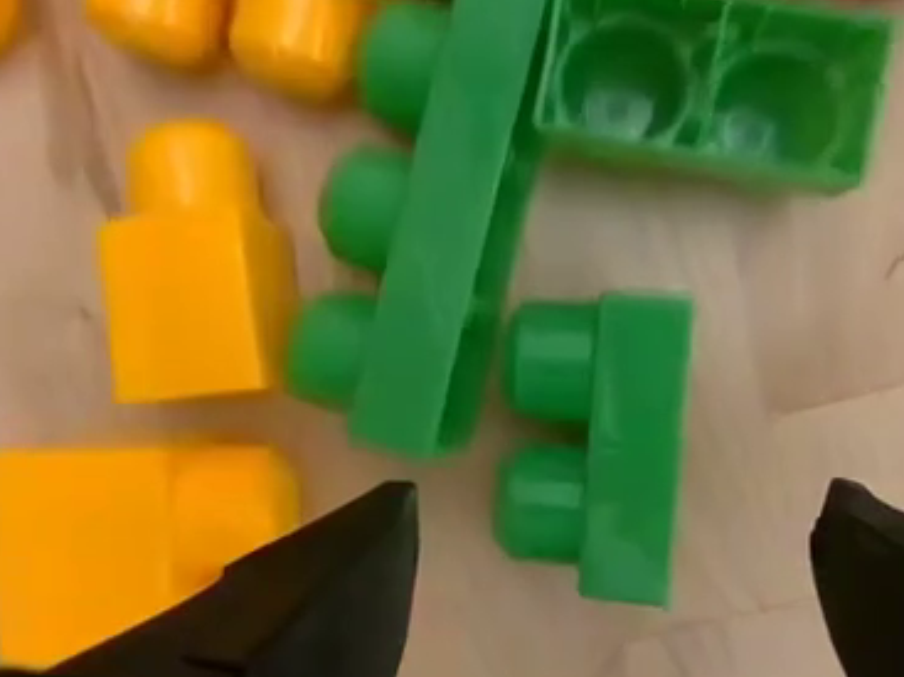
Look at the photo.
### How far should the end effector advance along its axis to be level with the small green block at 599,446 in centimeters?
Approx. 4.9cm

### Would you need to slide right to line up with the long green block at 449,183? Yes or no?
No

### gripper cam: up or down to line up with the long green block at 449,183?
Up

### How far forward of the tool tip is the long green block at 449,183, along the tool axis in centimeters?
Approx. 6.0cm

